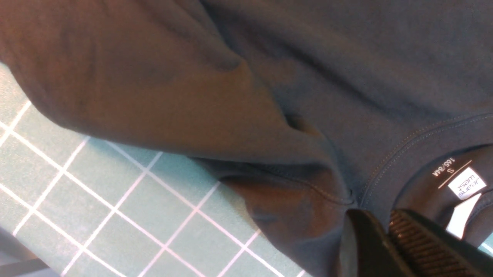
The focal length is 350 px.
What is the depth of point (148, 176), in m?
0.270
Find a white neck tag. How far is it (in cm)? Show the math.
Pixel: (468, 184)
Endpoints: (455, 194), (478, 175)
Apparent size = √((478 − 455)² + (194 − 175)²) = 30 px
True size ≈ 2.1 cm
Depth = focal length × true size / apparent size = 350 × 2.1 / 30 = 24.5 cm
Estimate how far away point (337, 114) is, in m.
0.257
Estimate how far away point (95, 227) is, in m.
0.277
